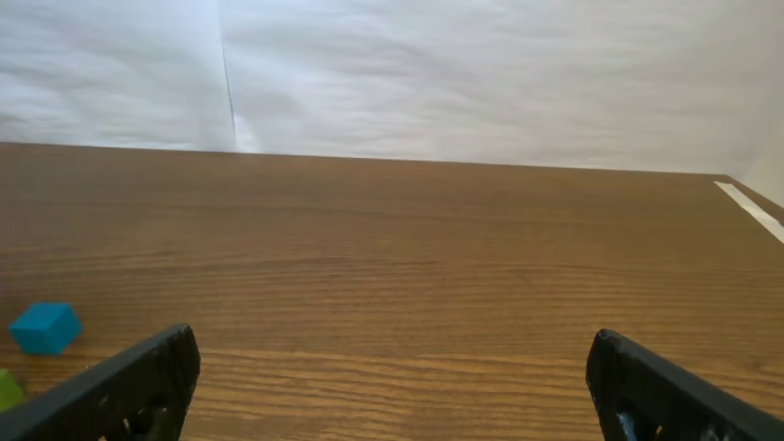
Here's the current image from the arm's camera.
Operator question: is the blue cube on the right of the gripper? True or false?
False

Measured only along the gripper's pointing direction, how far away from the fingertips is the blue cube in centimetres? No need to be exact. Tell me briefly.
14 centimeters or so.

